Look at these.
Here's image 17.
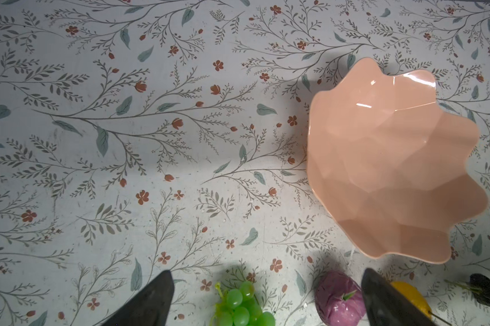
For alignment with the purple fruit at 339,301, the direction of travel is right.
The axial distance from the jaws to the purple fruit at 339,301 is 6.8 centimeters.
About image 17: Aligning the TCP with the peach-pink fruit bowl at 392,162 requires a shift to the right.
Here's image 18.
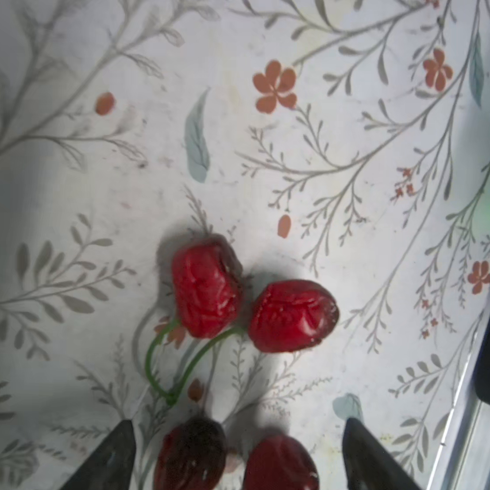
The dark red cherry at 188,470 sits 1.9 centimeters from the gripper's fingertips.
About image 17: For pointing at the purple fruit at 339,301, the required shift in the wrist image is down.
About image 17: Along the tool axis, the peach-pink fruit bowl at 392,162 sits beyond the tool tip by 21.5 centimeters.
